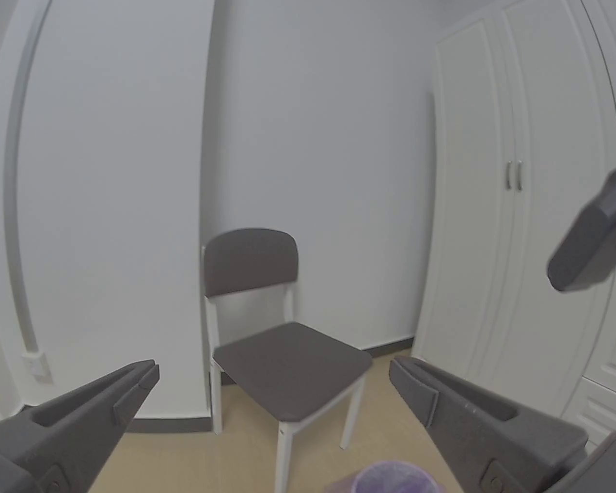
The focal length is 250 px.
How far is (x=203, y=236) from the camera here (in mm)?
958

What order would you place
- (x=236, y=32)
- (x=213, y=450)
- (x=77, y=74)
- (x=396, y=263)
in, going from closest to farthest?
1. (x=77, y=74)
2. (x=213, y=450)
3. (x=236, y=32)
4. (x=396, y=263)

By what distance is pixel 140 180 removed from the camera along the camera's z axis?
606 mm

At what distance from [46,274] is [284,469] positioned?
90.7 cm

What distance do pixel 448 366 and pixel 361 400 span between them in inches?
17.26

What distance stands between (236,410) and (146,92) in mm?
1251

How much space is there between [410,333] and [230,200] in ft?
4.466

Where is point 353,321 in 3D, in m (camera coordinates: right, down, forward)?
(0.249, 0.401, 1.341)

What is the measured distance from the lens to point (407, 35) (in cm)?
121.1

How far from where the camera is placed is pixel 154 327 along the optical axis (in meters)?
0.686

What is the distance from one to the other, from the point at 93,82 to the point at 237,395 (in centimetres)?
135.8

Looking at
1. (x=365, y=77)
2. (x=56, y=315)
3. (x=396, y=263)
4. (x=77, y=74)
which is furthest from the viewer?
(x=396, y=263)

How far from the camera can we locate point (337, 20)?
103.1cm

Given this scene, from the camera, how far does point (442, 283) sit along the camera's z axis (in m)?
1.133

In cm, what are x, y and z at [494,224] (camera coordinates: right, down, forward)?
(73.7, -8.0, 88.5)

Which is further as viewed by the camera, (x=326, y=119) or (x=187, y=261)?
(x=326, y=119)

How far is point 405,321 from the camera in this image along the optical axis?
151.4 centimetres

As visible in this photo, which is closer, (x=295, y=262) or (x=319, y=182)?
(x=295, y=262)

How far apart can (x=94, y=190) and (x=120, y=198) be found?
0.285 ft

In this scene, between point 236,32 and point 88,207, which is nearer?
point 88,207

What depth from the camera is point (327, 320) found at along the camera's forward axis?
1.273 meters

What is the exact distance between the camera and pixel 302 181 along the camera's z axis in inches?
43.01

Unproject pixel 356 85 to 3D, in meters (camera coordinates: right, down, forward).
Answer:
(0.263, -0.795, 1.126)
